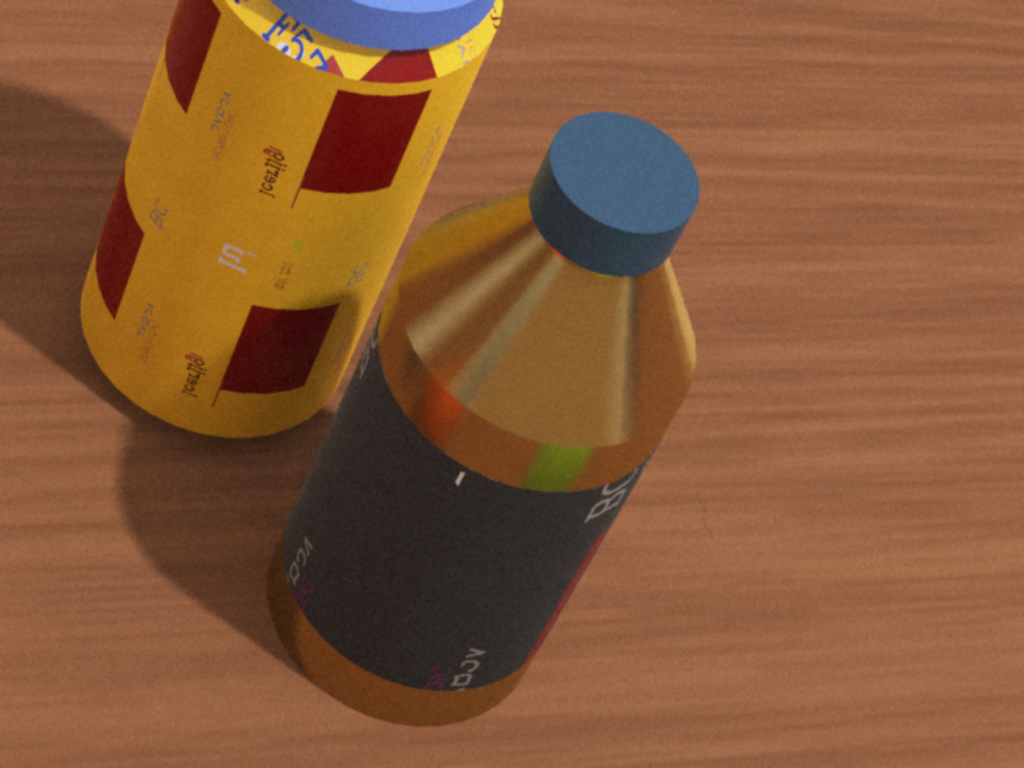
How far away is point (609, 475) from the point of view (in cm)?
64.0

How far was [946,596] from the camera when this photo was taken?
774mm

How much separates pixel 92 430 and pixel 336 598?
80mm

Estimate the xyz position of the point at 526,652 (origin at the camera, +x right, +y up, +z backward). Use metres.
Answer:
(0.003, -0.058, -0.696)

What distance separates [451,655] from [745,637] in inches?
3.68

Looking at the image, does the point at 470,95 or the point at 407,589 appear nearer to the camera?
the point at 407,589

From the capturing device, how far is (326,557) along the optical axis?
0.679 metres

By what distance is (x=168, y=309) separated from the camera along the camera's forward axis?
2.296 ft

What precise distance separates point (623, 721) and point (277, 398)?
0.106 metres

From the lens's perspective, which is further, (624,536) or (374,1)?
(624,536)

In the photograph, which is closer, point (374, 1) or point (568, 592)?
point (374, 1)

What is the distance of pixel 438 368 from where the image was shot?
62.5 centimetres

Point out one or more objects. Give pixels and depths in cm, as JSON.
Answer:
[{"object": "bottle", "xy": [492, 431], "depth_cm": 62.4}]

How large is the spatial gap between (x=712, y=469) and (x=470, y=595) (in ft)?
0.416

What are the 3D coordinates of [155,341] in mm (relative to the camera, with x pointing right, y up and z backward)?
(-78, 9, -709)

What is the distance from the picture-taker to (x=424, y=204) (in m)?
0.798

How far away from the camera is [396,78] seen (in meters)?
0.640

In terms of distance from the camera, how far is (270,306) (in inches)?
27.23
